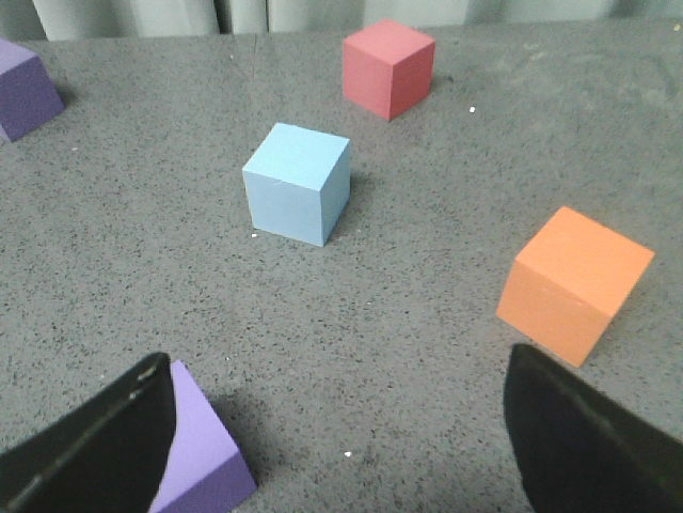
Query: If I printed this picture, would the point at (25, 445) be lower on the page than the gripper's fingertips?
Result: yes
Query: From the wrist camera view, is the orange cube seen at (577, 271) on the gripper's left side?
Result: no
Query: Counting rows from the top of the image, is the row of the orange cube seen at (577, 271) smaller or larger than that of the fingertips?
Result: smaller
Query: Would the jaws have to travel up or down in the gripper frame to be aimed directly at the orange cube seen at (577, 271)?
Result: down
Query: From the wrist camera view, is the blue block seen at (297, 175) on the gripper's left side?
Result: yes
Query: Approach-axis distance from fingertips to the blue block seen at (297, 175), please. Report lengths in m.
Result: 0.260 metres
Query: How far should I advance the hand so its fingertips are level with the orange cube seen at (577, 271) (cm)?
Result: 18.5 centimetres
